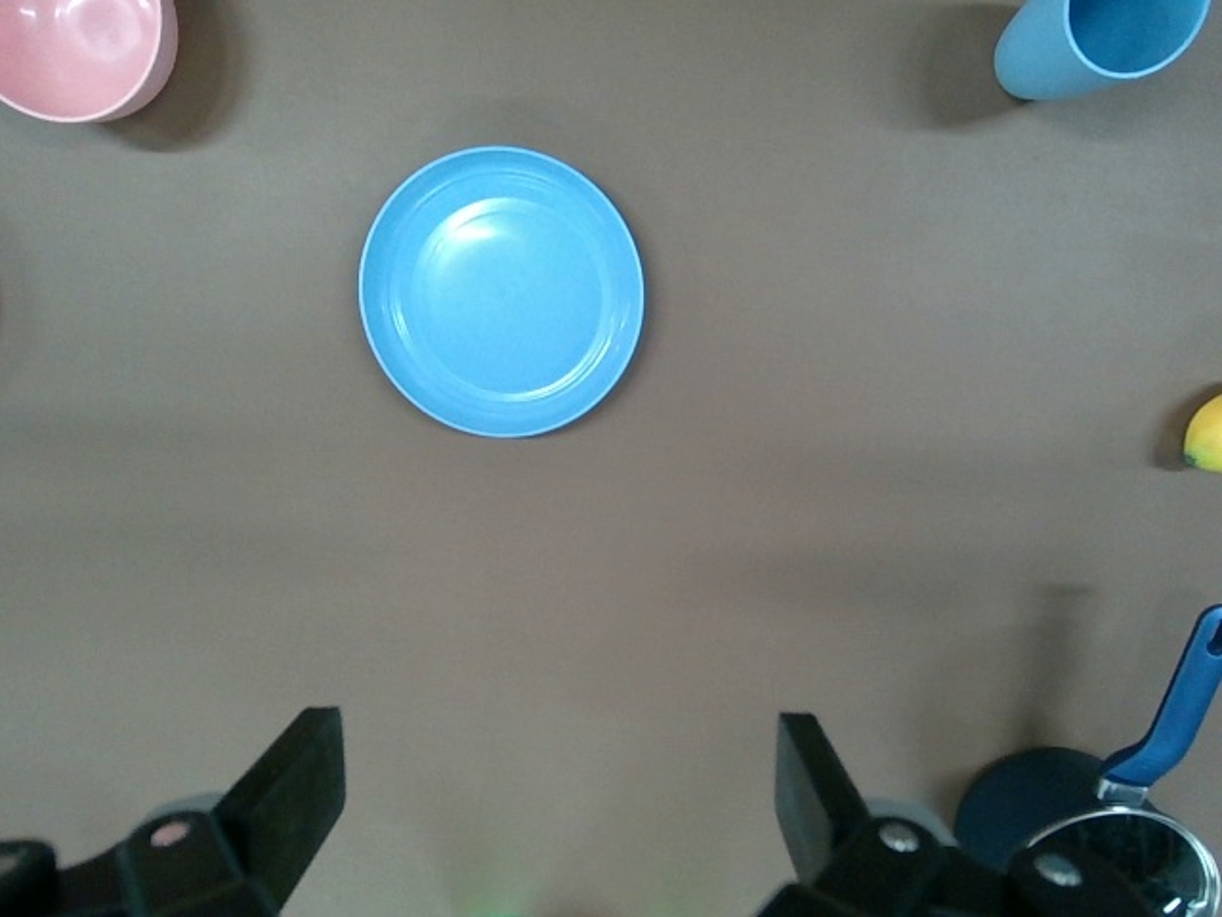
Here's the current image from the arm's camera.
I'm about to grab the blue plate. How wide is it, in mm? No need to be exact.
My estimate is 198 mm.
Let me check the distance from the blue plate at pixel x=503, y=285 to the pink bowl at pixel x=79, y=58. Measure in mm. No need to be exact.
About 315 mm, straight-line.
